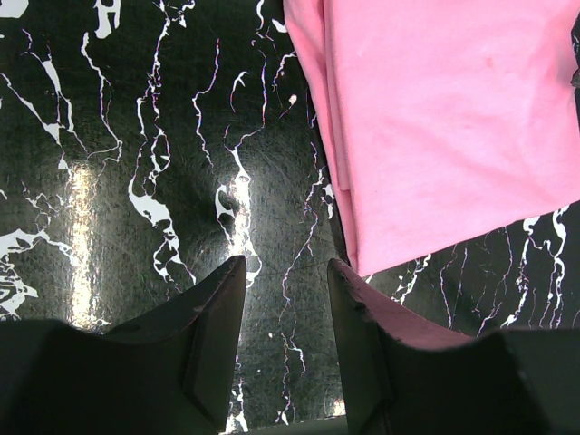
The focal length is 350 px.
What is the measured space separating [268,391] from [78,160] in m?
0.216

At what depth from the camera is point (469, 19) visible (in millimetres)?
249

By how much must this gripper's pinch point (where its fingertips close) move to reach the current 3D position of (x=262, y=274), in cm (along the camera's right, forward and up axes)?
(-2.0, 11.2, -2.0)

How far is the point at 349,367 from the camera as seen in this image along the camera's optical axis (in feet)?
0.351

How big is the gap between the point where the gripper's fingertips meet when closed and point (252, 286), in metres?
0.118

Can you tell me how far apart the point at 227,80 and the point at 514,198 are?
0.249m

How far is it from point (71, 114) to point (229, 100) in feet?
0.310

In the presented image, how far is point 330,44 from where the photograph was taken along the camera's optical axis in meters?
0.221

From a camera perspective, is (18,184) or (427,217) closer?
(18,184)

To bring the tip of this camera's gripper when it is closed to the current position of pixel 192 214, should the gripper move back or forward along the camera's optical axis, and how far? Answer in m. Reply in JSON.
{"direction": "forward", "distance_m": 0.089}

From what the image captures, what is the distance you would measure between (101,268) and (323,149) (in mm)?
171

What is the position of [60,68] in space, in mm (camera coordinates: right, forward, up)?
(-133, 200, 87)

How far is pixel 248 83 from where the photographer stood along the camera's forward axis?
23.6cm

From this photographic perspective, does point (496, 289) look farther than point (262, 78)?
Yes

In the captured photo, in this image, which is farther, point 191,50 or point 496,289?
point 496,289

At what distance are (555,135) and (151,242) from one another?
0.333 metres

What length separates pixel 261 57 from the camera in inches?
9.27

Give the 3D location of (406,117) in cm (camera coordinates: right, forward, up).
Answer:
(8.3, 25.3, 7.4)

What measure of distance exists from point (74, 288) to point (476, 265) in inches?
12.93

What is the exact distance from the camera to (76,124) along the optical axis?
0.207 meters

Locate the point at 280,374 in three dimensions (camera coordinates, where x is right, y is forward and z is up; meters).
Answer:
(-0.009, 0.280, -0.123)

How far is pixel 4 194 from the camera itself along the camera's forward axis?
7.93 inches

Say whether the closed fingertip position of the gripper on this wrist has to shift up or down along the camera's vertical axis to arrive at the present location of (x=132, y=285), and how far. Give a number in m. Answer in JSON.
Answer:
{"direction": "down", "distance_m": 0.023}

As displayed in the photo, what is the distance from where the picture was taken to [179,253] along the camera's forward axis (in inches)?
9.42

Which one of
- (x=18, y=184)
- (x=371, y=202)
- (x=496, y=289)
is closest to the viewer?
(x=18, y=184)

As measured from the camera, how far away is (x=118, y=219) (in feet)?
0.733

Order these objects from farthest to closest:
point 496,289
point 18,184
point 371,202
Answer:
point 496,289 → point 371,202 → point 18,184
